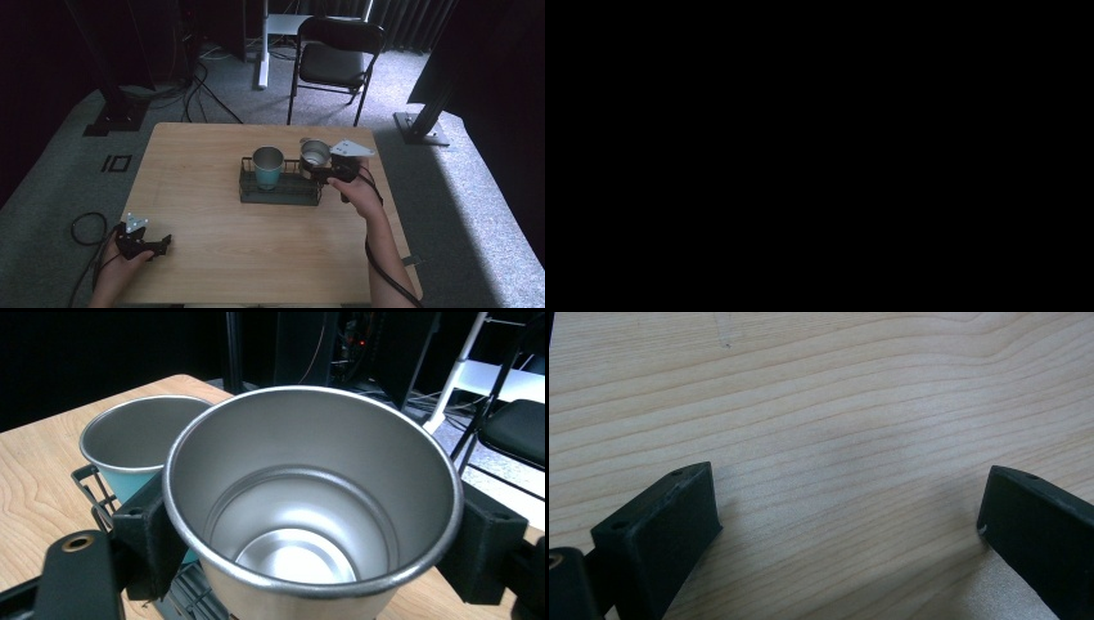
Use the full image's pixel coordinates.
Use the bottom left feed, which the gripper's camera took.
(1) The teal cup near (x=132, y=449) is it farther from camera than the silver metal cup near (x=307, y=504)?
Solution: yes
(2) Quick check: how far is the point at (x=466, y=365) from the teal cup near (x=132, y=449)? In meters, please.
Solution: Just about 1.703 m.
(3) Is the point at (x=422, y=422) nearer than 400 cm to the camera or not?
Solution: yes
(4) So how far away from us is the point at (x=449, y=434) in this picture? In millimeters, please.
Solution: Roughly 1590 mm from the viewpoint.
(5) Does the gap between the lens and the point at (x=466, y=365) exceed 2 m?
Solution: no
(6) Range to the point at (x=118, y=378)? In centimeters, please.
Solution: That's 123.8 cm.
